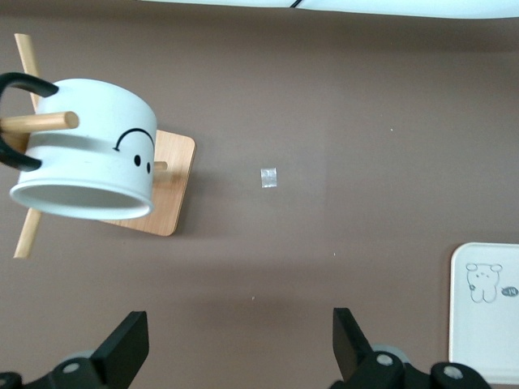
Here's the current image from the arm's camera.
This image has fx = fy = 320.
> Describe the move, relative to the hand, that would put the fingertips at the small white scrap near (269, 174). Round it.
0.02 meters to the right, then 0.07 meters up, then 0.35 meters forward
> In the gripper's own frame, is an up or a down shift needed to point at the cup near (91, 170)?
up
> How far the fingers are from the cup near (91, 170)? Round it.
0.14 meters
